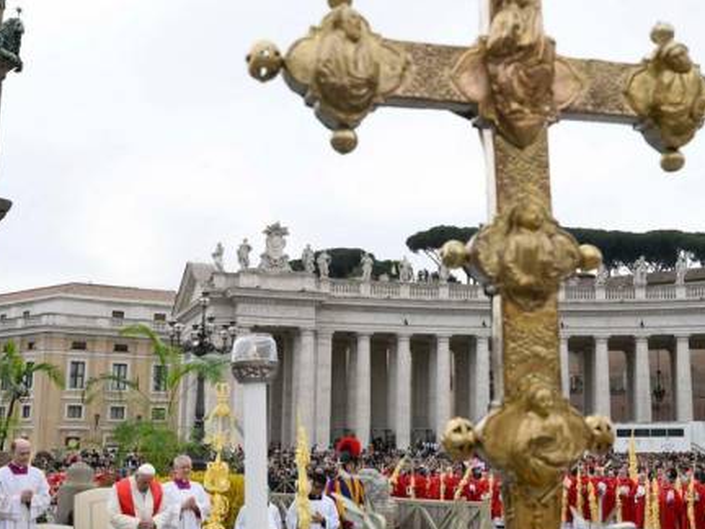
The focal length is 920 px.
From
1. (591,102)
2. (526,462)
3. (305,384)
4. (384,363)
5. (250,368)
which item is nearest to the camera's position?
(526,462)

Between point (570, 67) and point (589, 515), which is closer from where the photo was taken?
point (570, 67)

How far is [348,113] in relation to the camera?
2.72 metres

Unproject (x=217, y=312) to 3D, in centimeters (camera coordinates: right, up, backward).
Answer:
(-893, -322, -6265)

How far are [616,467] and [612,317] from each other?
31611 mm

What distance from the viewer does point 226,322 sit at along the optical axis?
6102cm

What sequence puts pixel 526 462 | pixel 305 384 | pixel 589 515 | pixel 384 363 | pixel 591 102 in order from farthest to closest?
1. pixel 384 363
2. pixel 305 384
3. pixel 589 515
4. pixel 591 102
5. pixel 526 462

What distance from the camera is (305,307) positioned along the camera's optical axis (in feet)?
207

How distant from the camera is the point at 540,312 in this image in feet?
8.60

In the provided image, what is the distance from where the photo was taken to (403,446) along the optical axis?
60.5 metres

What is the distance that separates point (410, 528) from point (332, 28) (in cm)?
1655

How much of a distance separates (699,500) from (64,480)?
17961 mm

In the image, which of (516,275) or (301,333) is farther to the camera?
(301,333)

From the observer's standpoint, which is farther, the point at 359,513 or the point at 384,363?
the point at 384,363

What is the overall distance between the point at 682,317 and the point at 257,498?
5993 cm

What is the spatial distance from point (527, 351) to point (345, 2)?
3.82 ft

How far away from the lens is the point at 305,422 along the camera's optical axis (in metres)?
60.9

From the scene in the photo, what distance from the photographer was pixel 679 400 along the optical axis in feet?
202

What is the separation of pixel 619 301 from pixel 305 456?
2098 inches

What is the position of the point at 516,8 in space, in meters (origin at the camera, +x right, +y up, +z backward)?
(0.51, 0.79, -2.80)

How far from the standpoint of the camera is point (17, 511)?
10956 millimetres

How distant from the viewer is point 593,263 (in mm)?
2609

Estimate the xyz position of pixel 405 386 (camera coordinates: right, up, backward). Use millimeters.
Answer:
(3730, -8433, -63773)
